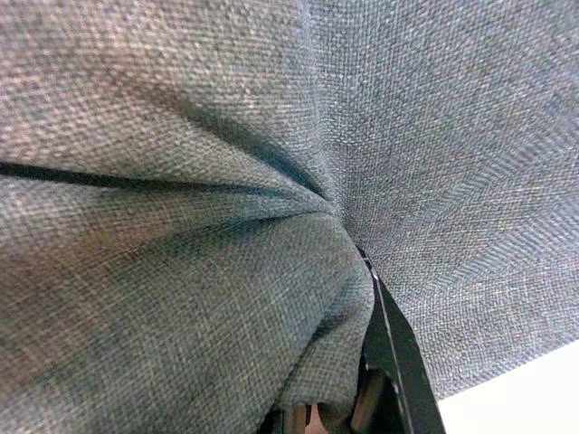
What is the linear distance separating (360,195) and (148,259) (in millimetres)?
50

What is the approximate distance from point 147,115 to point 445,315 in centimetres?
8.8

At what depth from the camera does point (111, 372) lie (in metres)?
0.053

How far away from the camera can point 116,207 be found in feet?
0.195

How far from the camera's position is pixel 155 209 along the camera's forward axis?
2.43 inches

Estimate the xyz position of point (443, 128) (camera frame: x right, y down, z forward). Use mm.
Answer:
(32, -18, 75)

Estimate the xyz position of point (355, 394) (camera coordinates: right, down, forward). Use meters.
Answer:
(0.012, 0.032, 0.065)

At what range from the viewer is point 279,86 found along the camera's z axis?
2.39 inches

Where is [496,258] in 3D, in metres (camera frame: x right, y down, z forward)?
(0.052, 0.011, 0.091)

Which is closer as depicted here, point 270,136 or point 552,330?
point 270,136

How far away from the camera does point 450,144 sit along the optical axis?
0.251 ft

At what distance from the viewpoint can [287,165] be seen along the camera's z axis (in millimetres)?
71

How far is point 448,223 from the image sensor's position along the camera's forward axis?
3.52 inches

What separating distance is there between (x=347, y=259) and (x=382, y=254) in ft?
0.104

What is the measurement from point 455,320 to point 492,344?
0.012 metres

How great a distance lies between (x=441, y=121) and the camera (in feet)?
0.242

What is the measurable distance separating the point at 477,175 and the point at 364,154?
0.026 m

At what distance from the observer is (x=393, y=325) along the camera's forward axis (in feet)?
0.233

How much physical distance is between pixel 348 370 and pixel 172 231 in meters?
0.039

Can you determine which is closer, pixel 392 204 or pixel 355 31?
pixel 355 31

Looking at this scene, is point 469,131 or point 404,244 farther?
point 404,244
